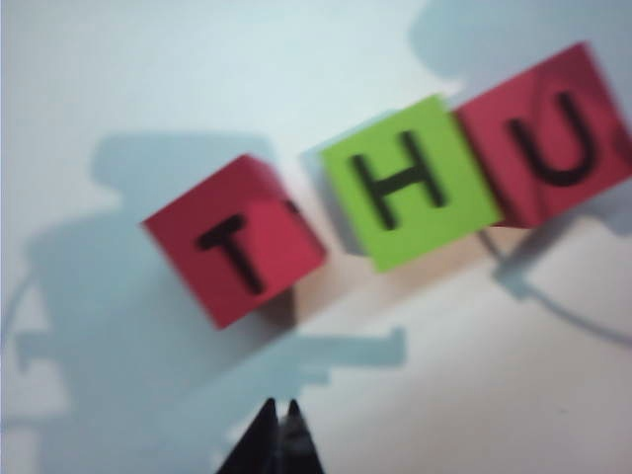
- If you use the lime green block at [420, 221] as a reference, is the red block at [235, 237] on the left or the right in the photo?
A: right B: left
- B
- Is the lime green block at [420, 221] narrower than 8 centimeters or not?
A: Yes B: No
- A
